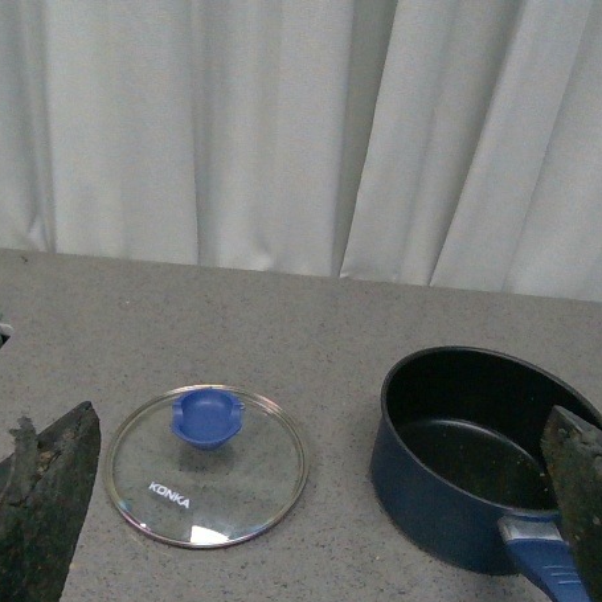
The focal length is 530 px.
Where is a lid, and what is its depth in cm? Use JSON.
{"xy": [208, 463], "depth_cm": 44.5}
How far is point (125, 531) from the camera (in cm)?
38.8
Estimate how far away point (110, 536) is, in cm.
38.4
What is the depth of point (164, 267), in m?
0.724
